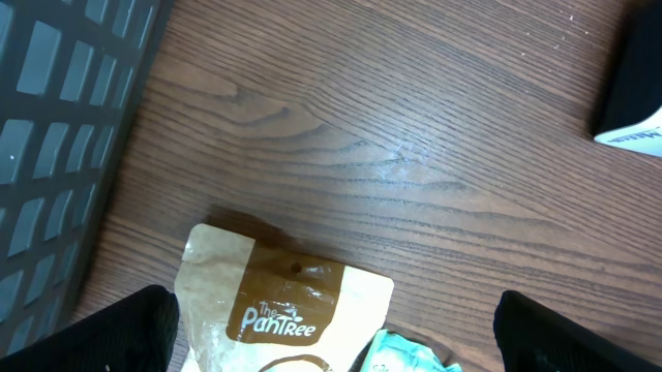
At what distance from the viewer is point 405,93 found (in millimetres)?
251

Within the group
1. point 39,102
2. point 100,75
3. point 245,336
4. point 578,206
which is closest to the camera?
point 39,102

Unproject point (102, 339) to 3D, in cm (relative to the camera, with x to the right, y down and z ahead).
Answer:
(-4.8, 3.2, 6.9)

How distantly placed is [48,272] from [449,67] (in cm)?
28.5

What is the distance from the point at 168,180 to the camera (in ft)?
0.807

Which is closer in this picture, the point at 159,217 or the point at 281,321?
the point at 281,321

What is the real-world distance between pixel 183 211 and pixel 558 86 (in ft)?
0.987

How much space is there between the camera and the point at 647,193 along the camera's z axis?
270 mm

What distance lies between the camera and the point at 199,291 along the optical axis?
223 mm

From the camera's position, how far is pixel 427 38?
9.75 inches

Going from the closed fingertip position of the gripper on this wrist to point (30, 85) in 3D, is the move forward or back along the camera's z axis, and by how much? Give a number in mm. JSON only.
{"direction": "forward", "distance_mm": 29}

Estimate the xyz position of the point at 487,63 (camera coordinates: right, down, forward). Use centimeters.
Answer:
(11.7, -9.3, 25.2)

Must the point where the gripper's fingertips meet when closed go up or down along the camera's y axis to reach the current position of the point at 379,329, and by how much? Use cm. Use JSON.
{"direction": "down", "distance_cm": 7.5}

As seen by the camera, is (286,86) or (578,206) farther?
(578,206)

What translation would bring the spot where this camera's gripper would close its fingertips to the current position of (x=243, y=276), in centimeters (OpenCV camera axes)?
(-5.9, 2.7, 13.1)

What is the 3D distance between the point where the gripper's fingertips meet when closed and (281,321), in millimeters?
148

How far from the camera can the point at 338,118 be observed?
0.819 ft

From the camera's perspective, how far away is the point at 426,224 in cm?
26.2

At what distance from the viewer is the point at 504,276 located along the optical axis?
27.0cm

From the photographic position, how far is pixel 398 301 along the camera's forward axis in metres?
0.267

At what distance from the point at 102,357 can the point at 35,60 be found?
0.379 ft

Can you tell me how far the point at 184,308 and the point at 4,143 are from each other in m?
0.144

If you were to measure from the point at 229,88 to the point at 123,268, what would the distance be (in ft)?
0.512

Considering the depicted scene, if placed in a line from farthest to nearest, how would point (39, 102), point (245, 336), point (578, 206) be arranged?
point (578, 206), point (245, 336), point (39, 102)

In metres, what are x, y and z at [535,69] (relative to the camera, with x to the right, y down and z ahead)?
(0.155, -0.089, 0.255)

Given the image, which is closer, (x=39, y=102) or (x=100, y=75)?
(x=39, y=102)

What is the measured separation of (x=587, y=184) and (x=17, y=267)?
0.368 metres
